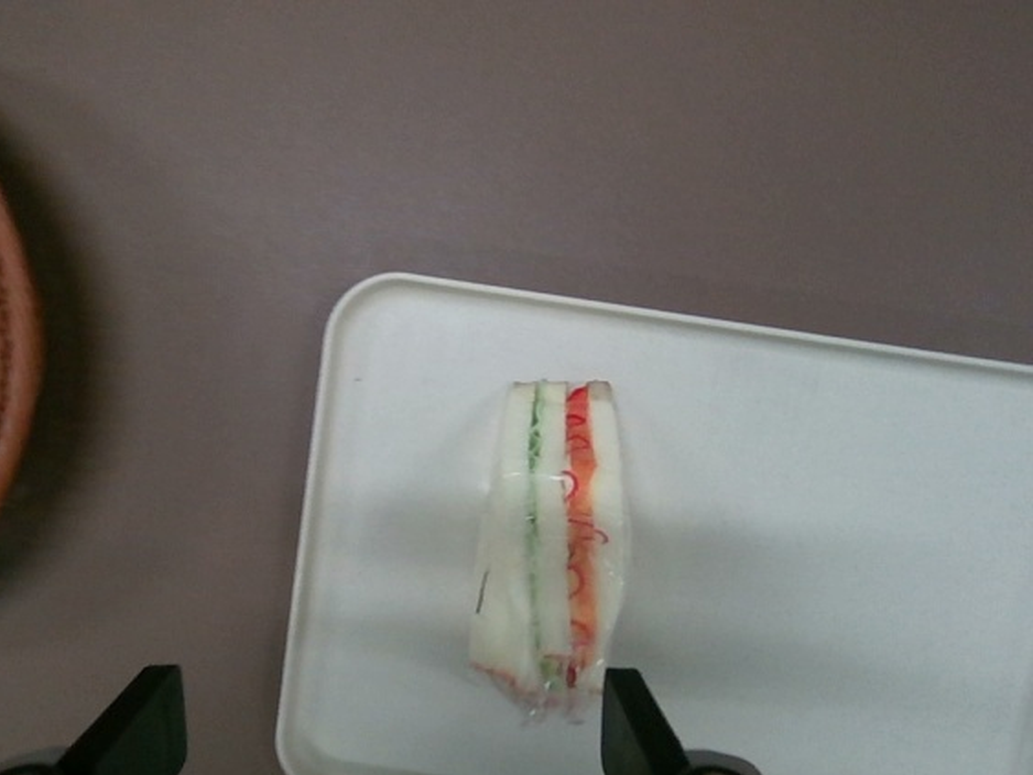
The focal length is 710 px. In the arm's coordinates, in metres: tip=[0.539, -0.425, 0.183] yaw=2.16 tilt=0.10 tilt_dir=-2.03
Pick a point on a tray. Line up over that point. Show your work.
Tray: at (814, 548)
Where the gripper would land: (444, 525)
Gap right in the image ≈ 0.179 m
Gap up in the image ≈ -0.013 m
Image right, in the arm's axes = (cos(yaw), sin(yaw)) = (cos(2.16), sin(2.16)) = (-0.556, 0.831)
Image up, in the arm's axes = (-sin(yaw), cos(yaw)) = (-0.831, -0.556)
Move = gap right * image right + gap up * image up = 0.179 * (-0.556, 0.831) + (-0.013) * (-0.831, -0.556) = (-0.089, 0.156) m
Target = tip + move = (0.539, -0.425) + (-0.089, 0.156) = (0.450, -0.269) m
Length of the move = sqrt((-0.089)^2 + 0.156^2) = 0.180 m
Lined up before moving (within 0.02 m)? 0.180 >= 0.02, so no
